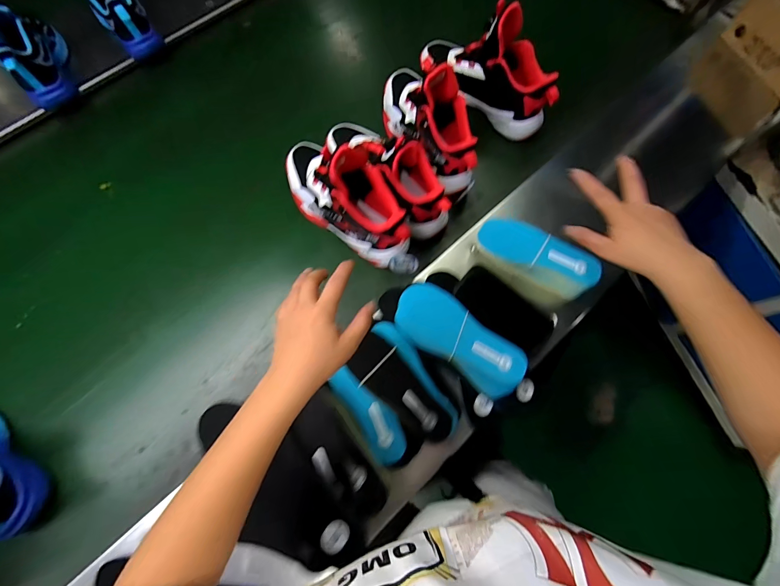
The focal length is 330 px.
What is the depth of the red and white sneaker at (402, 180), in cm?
58.1
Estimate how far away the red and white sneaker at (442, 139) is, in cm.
60.5
